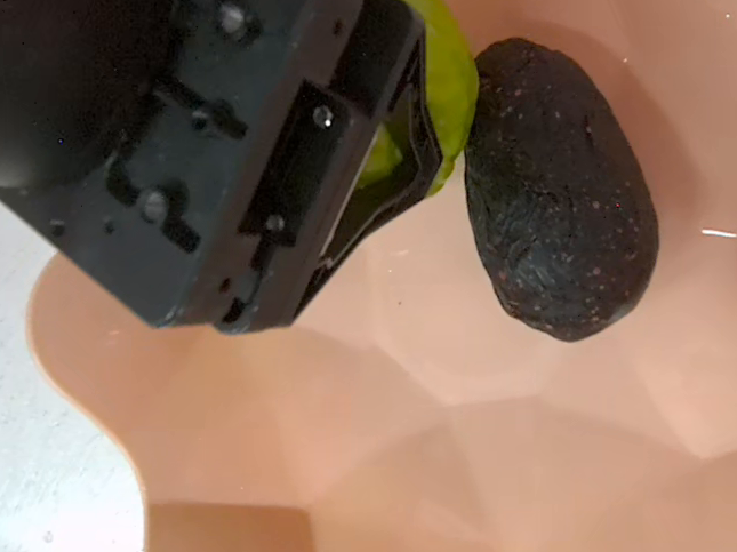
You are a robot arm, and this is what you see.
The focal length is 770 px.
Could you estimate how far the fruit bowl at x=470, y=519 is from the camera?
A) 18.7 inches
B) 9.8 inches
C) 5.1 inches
B)
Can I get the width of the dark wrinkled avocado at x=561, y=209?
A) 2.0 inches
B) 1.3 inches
A)
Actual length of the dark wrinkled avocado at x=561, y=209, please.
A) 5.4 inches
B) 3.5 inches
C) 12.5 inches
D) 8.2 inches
B)
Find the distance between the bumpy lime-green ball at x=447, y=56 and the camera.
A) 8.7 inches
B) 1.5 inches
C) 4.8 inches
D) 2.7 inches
A)
